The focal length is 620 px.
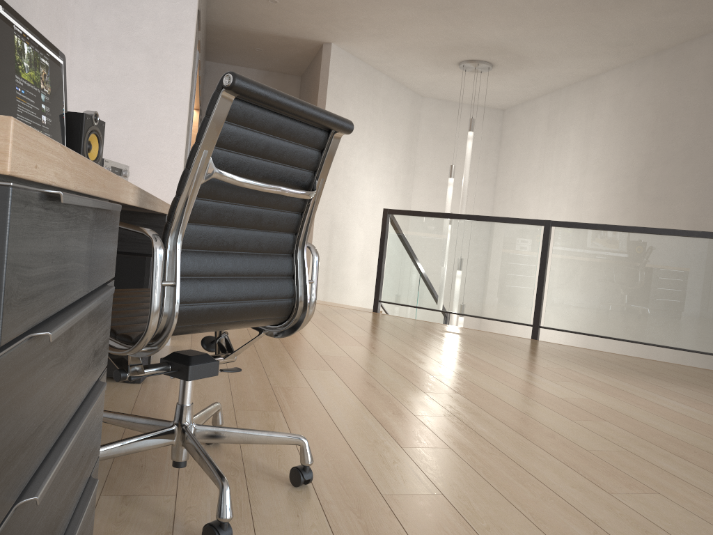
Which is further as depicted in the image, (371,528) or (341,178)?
(341,178)

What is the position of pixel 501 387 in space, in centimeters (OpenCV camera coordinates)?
(75, 62, 319)

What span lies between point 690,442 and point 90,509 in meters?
2.38

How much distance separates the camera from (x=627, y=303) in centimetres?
482

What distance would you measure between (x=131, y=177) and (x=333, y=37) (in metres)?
3.68

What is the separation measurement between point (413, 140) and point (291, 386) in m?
6.07

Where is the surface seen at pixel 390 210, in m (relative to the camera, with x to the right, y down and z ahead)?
(0.33, -0.55, 5.87)

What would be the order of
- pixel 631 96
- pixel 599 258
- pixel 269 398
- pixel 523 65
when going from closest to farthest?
1. pixel 269 398
2. pixel 599 258
3. pixel 631 96
4. pixel 523 65

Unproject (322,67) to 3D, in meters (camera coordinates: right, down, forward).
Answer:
(-0.36, -2.12, 6.53)

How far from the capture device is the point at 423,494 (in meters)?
1.71

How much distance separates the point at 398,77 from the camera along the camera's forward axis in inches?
298

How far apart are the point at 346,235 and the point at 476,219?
2067 millimetres

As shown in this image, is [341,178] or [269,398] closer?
[269,398]

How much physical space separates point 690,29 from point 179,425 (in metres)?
5.37

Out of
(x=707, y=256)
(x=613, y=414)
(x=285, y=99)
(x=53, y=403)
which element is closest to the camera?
(x=53, y=403)

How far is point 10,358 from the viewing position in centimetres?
49

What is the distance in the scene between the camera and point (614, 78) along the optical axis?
636 centimetres

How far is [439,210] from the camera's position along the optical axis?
8.58m

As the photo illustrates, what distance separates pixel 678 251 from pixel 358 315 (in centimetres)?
264

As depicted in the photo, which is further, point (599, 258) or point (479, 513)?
point (599, 258)

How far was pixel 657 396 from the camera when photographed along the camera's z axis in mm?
3358

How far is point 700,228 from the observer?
5.09m

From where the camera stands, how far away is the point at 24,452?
554 millimetres
